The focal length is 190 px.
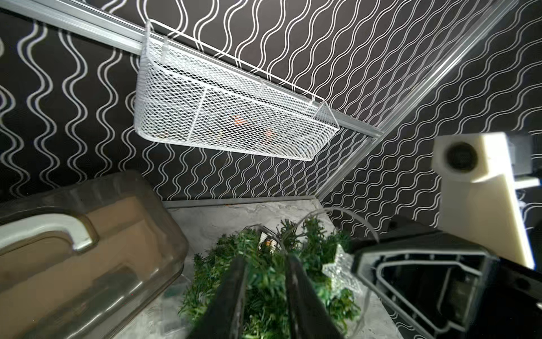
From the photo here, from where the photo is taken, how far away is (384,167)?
2.585 ft

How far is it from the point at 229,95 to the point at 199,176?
0.361m

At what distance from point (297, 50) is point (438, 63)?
58.0 centimetres

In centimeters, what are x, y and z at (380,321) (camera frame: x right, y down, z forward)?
(38.2, 51.0, 64.0)

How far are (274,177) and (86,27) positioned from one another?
60.3 centimetres

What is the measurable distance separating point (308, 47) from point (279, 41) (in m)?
0.081

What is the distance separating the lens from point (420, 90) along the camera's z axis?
27.57 inches

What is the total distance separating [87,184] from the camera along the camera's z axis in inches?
10.51

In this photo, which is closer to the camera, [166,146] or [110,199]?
[110,199]

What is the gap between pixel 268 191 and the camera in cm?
78.3

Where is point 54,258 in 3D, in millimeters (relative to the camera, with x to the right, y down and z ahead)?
(-231, 100, 205)

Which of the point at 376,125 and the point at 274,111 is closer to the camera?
the point at 274,111

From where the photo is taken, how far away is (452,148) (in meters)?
0.156

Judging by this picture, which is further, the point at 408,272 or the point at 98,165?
the point at 98,165

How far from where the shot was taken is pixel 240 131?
1.038 ft

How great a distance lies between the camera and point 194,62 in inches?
12.13

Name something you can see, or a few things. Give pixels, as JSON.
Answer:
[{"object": "clear star", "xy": [340, 269]}]

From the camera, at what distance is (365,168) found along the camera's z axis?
854 millimetres
